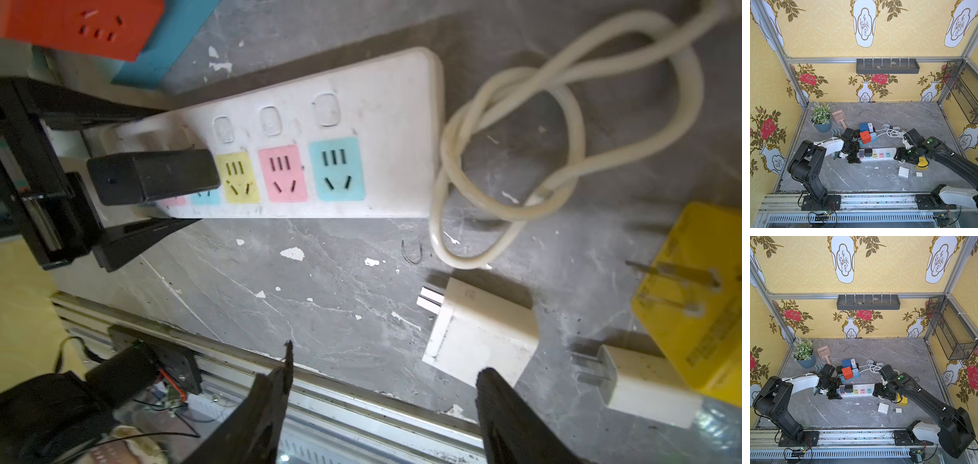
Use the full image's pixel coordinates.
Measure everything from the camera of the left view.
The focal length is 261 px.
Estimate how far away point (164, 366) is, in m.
0.385
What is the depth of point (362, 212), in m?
0.158
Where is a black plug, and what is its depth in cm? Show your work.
Position in the image: (152, 176)
Opposite edges: (151, 152), (156, 201)
Span in the image = sqrt((156 - 151)^2 + (201 - 152)^2) = 49 px
Physical span ≈ 2.8 cm
Distance from the camera = focal length * physical span / span in the image = 261 * 2.8 / 49 = 14.9 cm
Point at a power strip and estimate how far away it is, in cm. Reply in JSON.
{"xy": [393, 99], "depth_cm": 13.1}
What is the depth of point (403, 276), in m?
0.198
